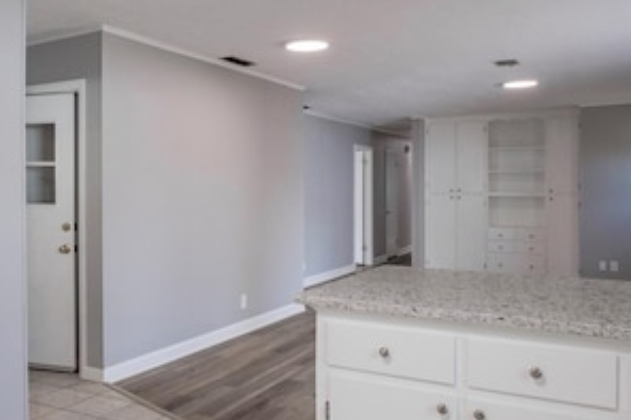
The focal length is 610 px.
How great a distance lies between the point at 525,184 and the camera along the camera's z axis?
880 cm

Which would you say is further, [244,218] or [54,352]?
[244,218]

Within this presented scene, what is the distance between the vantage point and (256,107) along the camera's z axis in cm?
556

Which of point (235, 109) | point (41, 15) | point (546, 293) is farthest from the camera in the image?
point (235, 109)

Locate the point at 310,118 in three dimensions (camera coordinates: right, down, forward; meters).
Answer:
(-0.11, -1.21, 8.09)

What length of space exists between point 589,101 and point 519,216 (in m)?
1.75

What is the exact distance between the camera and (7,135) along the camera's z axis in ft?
9.13

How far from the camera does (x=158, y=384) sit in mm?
3981

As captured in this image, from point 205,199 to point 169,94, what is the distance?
90 centimetres

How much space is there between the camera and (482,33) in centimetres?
430

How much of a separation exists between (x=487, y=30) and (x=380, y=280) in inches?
99.1

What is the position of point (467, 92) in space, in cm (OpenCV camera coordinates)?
(161, -128, 691)

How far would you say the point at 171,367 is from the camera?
4355 mm

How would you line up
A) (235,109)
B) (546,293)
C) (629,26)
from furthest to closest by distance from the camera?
1. (235,109)
2. (629,26)
3. (546,293)

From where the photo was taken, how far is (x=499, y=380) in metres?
1.85

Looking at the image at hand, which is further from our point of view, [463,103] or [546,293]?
[463,103]

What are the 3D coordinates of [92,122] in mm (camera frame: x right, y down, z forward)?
(-1494, -586, 3908)

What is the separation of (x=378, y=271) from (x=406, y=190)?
9.35m

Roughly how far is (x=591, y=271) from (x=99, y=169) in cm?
674

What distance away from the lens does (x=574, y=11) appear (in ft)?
12.7

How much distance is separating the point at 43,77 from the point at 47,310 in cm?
165

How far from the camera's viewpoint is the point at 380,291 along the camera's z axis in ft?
7.07

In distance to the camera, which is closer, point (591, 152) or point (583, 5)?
point (583, 5)
